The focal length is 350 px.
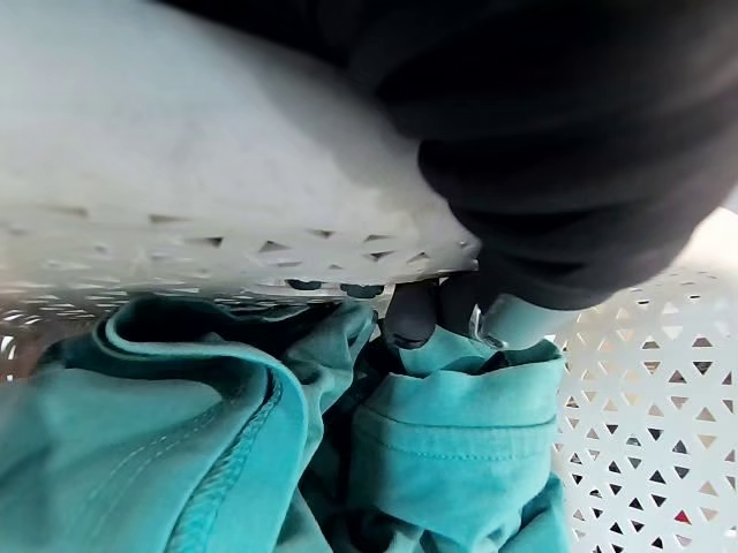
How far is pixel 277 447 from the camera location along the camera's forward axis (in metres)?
0.100

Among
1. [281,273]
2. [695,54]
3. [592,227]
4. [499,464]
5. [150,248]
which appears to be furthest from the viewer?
[499,464]

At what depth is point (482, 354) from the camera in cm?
14.5

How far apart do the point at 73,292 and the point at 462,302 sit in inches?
4.78

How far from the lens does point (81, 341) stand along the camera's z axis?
4.55 inches

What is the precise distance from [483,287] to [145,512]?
0.103 metres

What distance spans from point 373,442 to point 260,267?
82 millimetres

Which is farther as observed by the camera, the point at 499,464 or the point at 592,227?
the point at 499,464

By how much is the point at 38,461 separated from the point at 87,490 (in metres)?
0.016

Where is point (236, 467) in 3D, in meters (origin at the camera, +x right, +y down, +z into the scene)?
(-0.038, 0.048, 0.094)

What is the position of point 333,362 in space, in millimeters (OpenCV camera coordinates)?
(-17, 29, 134)

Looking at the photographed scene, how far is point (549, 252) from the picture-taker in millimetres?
65

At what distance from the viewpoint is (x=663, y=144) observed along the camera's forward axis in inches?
1.73

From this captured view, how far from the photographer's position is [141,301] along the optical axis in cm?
11.7

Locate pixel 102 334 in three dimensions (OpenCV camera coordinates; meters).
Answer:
(-0.089, 0.015, 0.112)

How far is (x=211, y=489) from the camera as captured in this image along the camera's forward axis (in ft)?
0.295

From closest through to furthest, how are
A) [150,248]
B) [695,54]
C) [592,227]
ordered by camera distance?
[695,54]
[592,227]
[150,248]

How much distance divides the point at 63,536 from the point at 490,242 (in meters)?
0.121

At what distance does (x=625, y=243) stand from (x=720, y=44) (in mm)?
30

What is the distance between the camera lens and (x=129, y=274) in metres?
0.098

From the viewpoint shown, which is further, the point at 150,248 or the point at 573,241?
the point at 150,248

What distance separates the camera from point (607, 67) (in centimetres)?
3.8

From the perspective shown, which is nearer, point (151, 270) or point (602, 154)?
point (602, 154)
